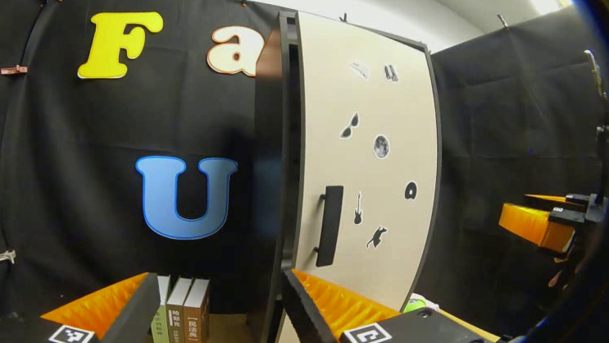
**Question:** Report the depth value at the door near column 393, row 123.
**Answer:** I'd say 51.3 cm.

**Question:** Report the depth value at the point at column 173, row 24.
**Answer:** I'd say 71.7 cm.

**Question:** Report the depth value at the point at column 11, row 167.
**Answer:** I'd say 43.1 cm.

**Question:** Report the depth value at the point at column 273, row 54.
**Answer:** I'd say 50.6 cm.

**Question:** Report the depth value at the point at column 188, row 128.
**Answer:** I'd say 77.3 cm.

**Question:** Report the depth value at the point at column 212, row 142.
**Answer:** I'd say 80.9 cm.

